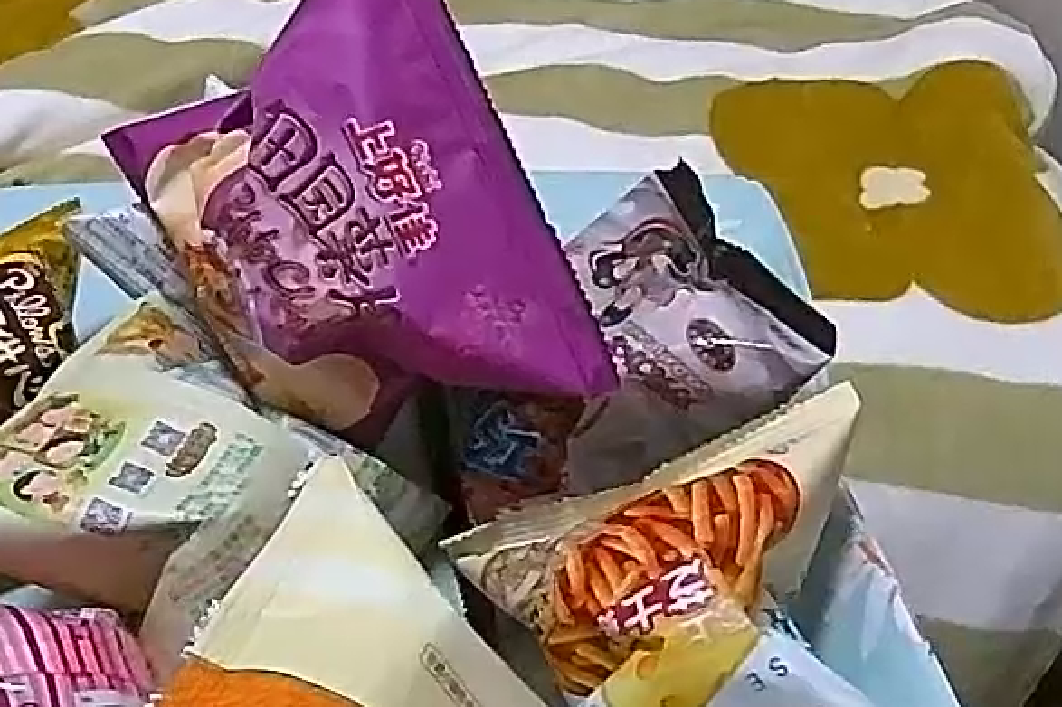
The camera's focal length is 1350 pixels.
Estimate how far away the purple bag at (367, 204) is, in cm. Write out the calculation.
Actual span ≈ 9.6 cm
Opposite edges: (194, 288), (507, 138)
Span in pixels = √((507 - 194)² + (288 - 138)²) = 347 px
Distance from the camera = focal length × actual span / span in pixels = 1350 × 9.6 / 347 = 37.3 cm
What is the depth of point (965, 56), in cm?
92.8
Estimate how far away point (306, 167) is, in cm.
35.1
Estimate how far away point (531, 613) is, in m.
0.334
